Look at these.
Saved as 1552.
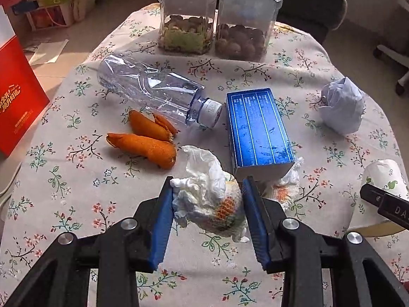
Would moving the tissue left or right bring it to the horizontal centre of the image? left
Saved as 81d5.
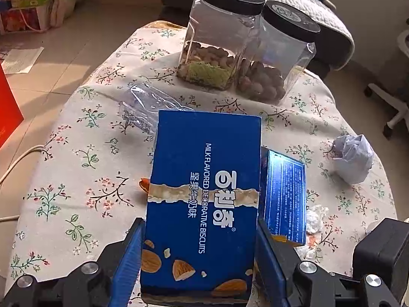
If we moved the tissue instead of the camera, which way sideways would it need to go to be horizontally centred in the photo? left
